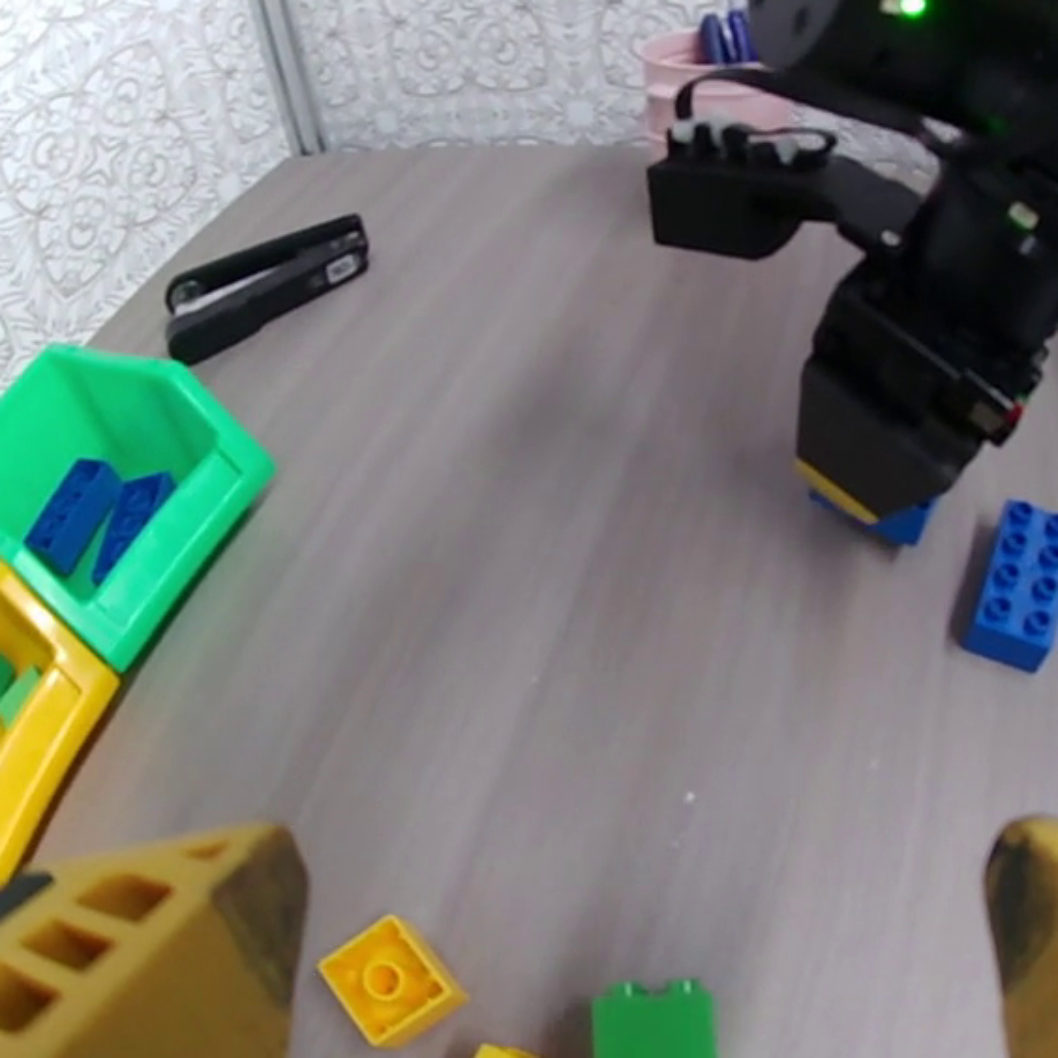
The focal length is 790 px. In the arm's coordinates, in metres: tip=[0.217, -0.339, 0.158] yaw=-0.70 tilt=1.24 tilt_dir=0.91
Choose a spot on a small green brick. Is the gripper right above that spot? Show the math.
Small green brick: at (651, 1038)
Spot straight below the gripper: (682, 991)
Offset right in the image ~ -0.008 m
Offset up in the image ~ -0.014 m
Image right, in the arm's axes = (cos(yaw), sin(yaw)) = (cos(-0.70), sin(-0.70)) = (0.765, -0.644)
Image up, in the arm's axes = (-sin(yaw), cos(yaw)) = (0.644, 0.765)
Move = offset right * image right + offset up * image up = -0.008 * (0.765, -0.644) + (-0.014) * (0.644, 0.765) = (-0.015, -0.006) m
Goal = tip + move = (0.217, -0.339) + (-0.015, -0.006) = (0.202, -0.345) m
Length of the move = sqrt((-0.015)**2 + (-0.006)**2) = 0.016 m
Lined up (within 0.02 m)? 0.016 < 0.02, so yes
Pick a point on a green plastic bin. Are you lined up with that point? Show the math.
Green plastic bin: at (141, 415)
Spot straight below the gripper: (682, 991)
Offset right in the image ~ -0.257 m
Offset up in the image ~ 0.233 m
Image right, in the arm's axes = (cos(yaw), sin(yaw)) = (cos(-0.70), sin(-0.70)) = (0.765, -0.644)
Image up, in the arm's axes = (-sin(yaw), cos(yaw)) = (0.644, 0.765)
Move = offset right * image right + offset up * image up = -0.257 * (0.765, -0.644) + 0.233 * (0.644, 0.765) = (-0.047, 0.344) m
Goal = tip + move = (0.217, -0.339) + (-0.047, 0.344) = (0.170, 0.005) m
Length of the move = sqrt((-0.047)**2 + 0.344**2) = 0.347 m
Lined up (within 0.02 m)? 0.347 >= 0.02, so no
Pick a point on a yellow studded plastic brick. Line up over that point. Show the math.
Yellow studded plastic brick: at (387, 974)
Spot straight below the gripper: (682, 991)
Offset right in the image ~ -0.088 m
Offset up in the image ~ 0.003 m
Image right, in the arm's axes = (cos(yaw), sin(yaw)) = (cos(-0.70), sin(-0.70)) = (0.765, -0.644)
Image up, in the arm's axes = (-sin(yaw), cos(yaw)) = (0.644, 0.765)
Move = offset right * image right + offset up * image up = -0.088 * (0.765, -0.644) + 0.003 * (0.644, 0.765) = (-0.065, 0.059) m
Goal = tip + move = (0.217, -0.339) + (-0.065, 0.059) = (0.152, -0.280) m
Length of the move = sqrt((-0.065)**2 + 0.059**2) = 0.088 m
Already lined up (within 0.02 m)? 0.088 >= 0.02, so no
